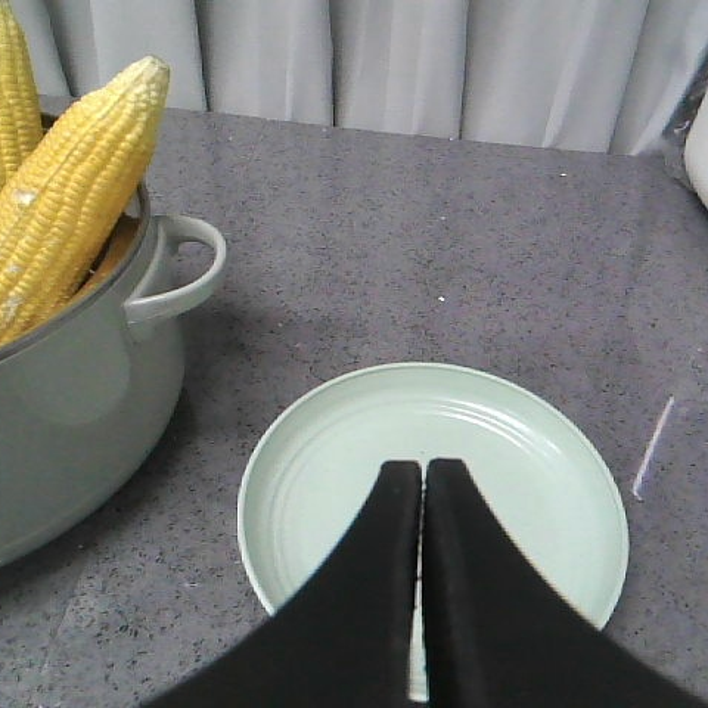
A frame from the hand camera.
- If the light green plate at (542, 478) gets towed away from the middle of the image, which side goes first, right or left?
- Right
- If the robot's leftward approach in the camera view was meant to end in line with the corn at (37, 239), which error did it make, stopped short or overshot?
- Stopped short
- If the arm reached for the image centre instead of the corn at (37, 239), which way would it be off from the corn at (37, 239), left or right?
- Right
